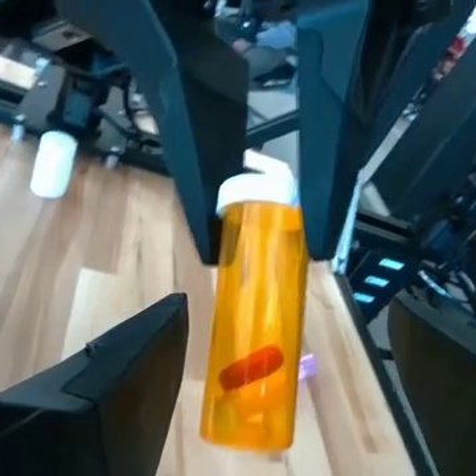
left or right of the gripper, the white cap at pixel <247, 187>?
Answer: left
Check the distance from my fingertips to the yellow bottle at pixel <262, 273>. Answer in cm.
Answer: 2.0
